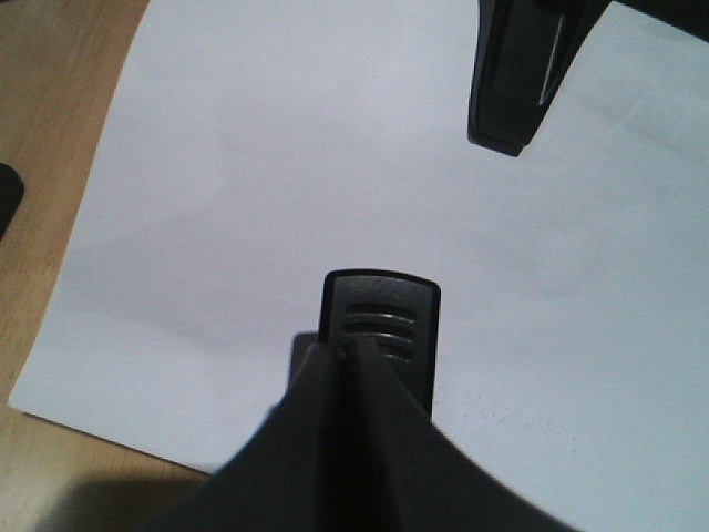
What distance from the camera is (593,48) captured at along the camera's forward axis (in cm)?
30.3

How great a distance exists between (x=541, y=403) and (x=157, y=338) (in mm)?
154

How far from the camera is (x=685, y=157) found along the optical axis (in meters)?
0.284

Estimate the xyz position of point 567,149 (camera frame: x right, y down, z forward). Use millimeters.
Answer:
(115, -48, 278)

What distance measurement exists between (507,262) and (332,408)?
17.7 cm

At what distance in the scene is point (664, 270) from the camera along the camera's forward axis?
0.254 metres

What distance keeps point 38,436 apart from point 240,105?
169 millimetres

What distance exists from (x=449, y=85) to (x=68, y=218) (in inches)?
7.76

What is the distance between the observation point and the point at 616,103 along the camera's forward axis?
294 mm

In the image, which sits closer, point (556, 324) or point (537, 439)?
point (537, 439)

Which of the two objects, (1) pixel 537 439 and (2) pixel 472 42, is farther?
(2) pixel 472 42

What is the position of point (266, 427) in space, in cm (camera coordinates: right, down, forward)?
(-1.1, 2.8, 8.4)

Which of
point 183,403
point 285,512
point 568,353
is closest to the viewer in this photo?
point 285,512

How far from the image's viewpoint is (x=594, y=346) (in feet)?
0.766

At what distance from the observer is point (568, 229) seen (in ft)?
0.853

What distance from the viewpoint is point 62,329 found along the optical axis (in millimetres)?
221

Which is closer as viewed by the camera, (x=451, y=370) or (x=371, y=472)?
(x=371, y=472)

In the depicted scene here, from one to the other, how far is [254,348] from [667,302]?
7.15 inches

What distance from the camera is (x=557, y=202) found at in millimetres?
267

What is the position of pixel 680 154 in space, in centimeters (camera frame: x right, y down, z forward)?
(17.5, -4.6, 28.5)

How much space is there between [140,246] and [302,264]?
0.229 ft

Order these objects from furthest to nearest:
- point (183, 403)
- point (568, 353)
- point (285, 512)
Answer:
point (568, 353)
point (183, 403)
point (285, 512)

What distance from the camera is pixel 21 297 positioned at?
9.21 inches
